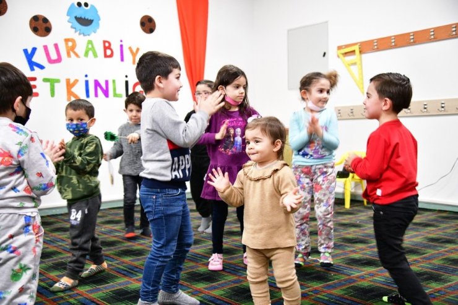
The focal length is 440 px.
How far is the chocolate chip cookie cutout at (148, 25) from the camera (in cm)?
565.6
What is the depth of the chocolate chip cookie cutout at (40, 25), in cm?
479.3
